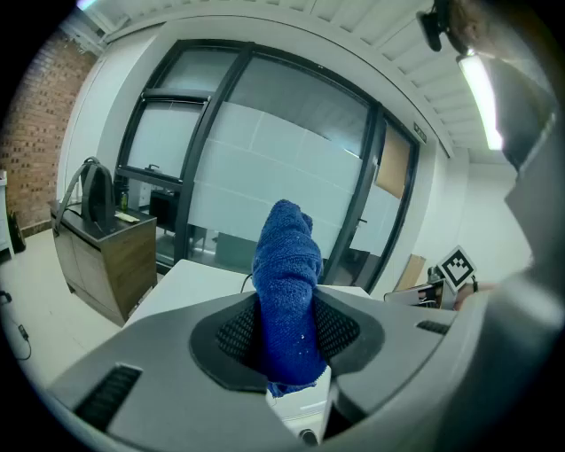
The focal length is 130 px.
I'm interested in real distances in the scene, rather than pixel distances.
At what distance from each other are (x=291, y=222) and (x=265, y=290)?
0.06 meters

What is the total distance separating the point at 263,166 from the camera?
3.642 feet

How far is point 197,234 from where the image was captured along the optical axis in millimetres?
1189

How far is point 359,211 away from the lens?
1.34 metres

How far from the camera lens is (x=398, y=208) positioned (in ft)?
4.87

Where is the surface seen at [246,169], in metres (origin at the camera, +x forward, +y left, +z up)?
(1.094, 0.318, 0.492)

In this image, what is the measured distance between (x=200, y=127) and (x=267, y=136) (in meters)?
0.58

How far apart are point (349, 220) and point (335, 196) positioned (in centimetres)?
30.6

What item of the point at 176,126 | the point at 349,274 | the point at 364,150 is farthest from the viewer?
the point at 349,274

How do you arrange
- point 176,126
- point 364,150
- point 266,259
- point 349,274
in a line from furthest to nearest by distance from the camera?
point 349,274, point 364,150, point 176,126, point 266,259

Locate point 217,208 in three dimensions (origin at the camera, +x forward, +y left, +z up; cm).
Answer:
(114.2, 58.8, 15.6)

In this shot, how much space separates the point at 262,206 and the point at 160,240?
1163 millimetres

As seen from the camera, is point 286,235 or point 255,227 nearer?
point 286,235

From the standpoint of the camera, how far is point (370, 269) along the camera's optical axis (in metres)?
1.67

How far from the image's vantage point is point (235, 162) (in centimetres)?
106.2

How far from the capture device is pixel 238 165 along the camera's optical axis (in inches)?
42.22

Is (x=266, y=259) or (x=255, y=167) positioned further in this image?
(x=255, y=167)

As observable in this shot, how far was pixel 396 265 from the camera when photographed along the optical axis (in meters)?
1.53

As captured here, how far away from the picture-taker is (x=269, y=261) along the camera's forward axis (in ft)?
0.32

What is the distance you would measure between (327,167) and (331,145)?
23.1cm

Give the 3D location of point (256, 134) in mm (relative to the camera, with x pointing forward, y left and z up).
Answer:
(1022, 226, 804)

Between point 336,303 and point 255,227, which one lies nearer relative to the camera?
point 336,303

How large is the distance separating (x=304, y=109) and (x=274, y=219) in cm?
144.7
